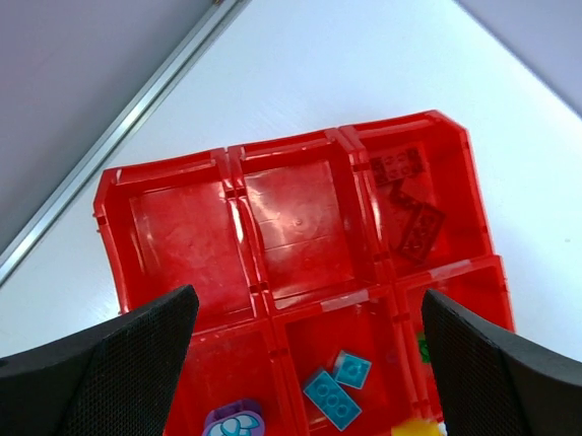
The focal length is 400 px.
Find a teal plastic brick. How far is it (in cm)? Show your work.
Pixel: (321, 389)
Edge pixels: (320, 410), (342, 389)
Apparent size = sqrt((342 - 320)**2 + (410 - 389)**2) = 30 px
Physical size ~ 3.2 cm
Depth = focal length * physical size / apparent size = 400 * 3.2 / 30 = 42.7 cm
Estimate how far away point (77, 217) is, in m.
0.411
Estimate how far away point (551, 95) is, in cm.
51.8
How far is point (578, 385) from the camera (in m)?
0.060
